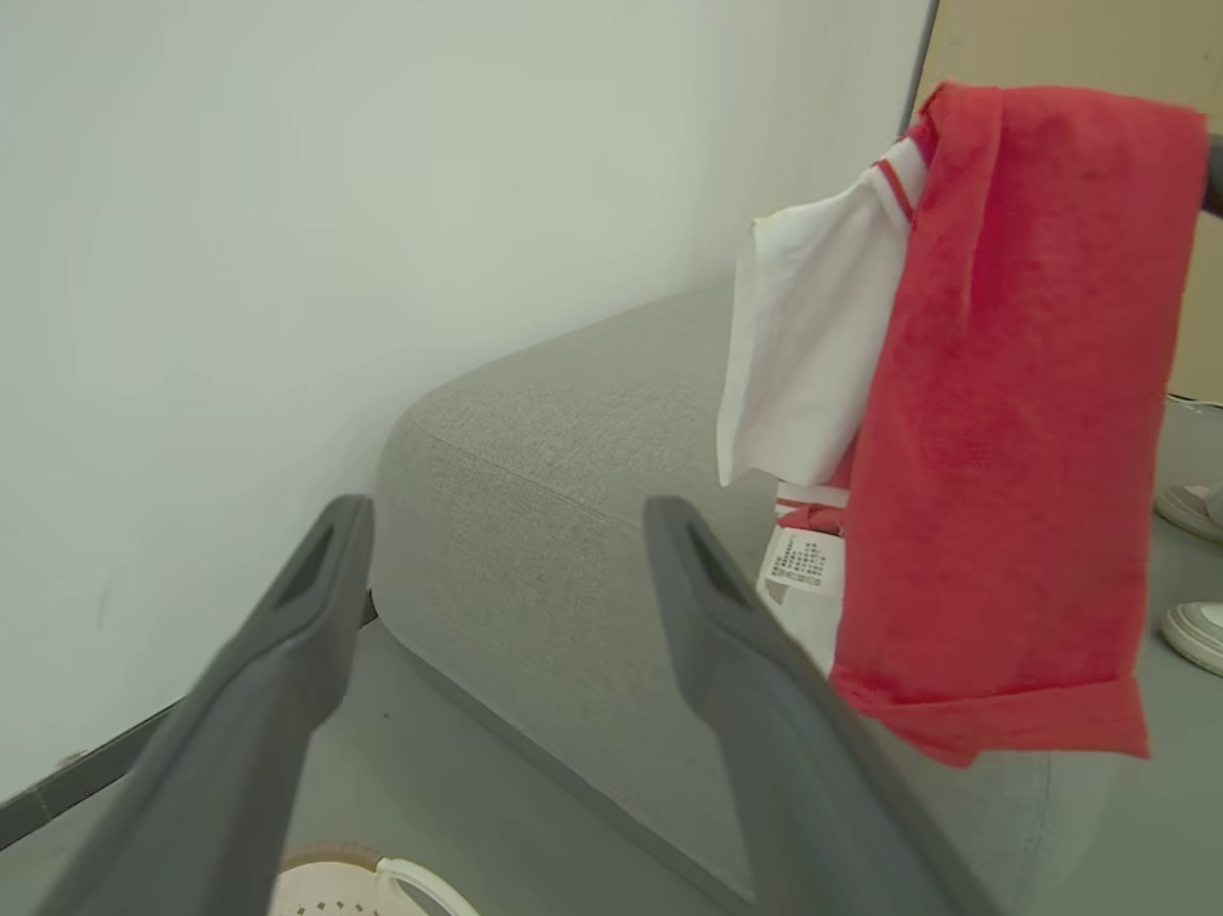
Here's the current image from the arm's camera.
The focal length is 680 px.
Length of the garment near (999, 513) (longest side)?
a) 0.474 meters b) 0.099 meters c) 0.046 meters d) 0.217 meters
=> d)
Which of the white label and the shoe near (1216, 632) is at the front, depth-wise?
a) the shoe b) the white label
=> b)
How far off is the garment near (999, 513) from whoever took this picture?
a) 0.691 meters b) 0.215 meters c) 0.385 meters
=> b)
